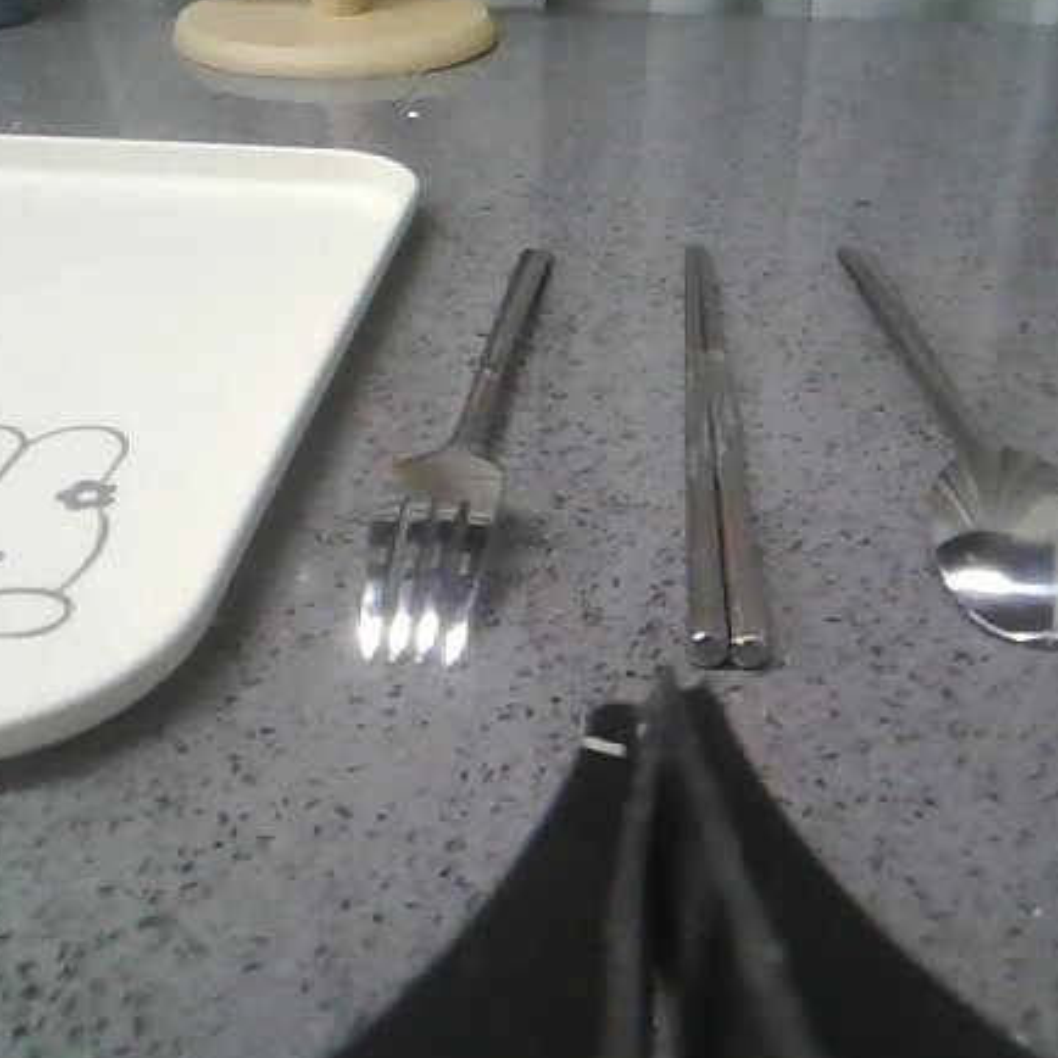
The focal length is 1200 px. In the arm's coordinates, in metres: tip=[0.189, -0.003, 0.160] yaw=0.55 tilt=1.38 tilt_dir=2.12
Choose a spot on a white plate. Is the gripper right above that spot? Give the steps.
White plate: at (113, 320)
Going straight down, the gripper lands: below the image
Gap right in the image ≈ -0.141 m
Gap up in the image ≈ 0.207 m
Image right, in the arm's axes = (cos(yaw), sin(yaw)) = (cos(0.55), sin(0.55)) = (0.853, 0.523)
Image up, in the arm's axes = (-sin(yaw), cos(yaw)) = (-0.523, 0.853)
Move = gap right × image right + gap up × image up = -0.141 × (0.853, 0.523) + 0.207 × (-0.523, 0.853) = (-0.229, 0.103) m
Goal = tip + move = (0.189, -0.003) + (-0.229, 0.103) = (-0.040, 0.100) m
Distance to move = √((-0.229)² + 0.103²) = 0.251 m
Lined up (within 0.02 m)? 0.251 ≥ 0.02, so no
